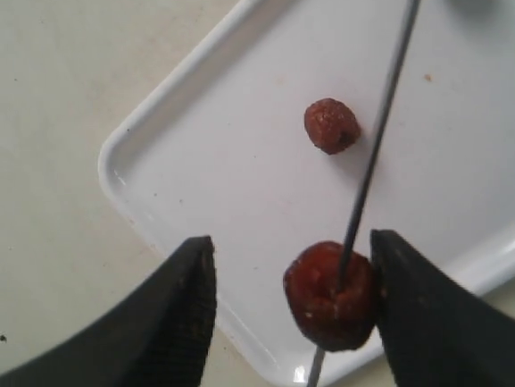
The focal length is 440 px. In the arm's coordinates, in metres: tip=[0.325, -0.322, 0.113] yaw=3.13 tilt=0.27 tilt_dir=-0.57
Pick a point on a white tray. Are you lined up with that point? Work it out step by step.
White tray: at (224, 164)
Spot straight below the gripper: (290, 269)
Offset right in the picture ≈ -0.065 m
Offset up in the picture ≈ -0.004 m
Picture right, in the arm's axes = (cos(yaw), sin(yaw)) = (cos(3.13), sin(3.13)) = (-1.000, 0.012)
Picture up, in the arm's axes = (-sin(yaw), cos(yaw)) = (-0.012, -1.000)
Move = offset right × picture right + offset up × picture up = -0.065 × (-1.000, 0.012) + (-0.004) × (-0.012, -1.000) = (0.065, 0.003) m
New position = tip + move = (0.325, -0.322) + (0.065, 0.003) = (0.390, -0.319) m
Length of the move = √(0.065² + 0.003²) = 0.065 m
Lined up (within 0.02 m)? 0.065 ≥ 0.02, so no
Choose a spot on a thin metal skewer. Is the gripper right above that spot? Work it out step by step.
Thin metal skewer: at (379, 129)
Spot straight below the gripper: (290, 269)
Offset right in the picture ≈ 0.021 m
Offset up in the picture ≈ 0.020 m
Picture right, in the arm's axes = (cos(yaw), sin(yaw)) = (cos(3.13), sin(3.13)) = (-1.000, 0.012)
Picture up, in the arm's axes = (-sin(yaw), cos(yaw)) = (-0.012, -1.000)
Move = offset right × picture right + offset up × picture up = 0.021 × (-1.000, 0.012) + 0.020 × (-0.012, -1.000) = (-0.021, -0.020) m
New position = tip + move = (0.325, -0.322) + (-0.021, -0.020) = (0.304, -0.342) m
Length of the move = √((-0.021)² + (-0.020)²) = 0.029 m
Lined up (within 0.02 m)? 0.029 ≥ 0.02, so no
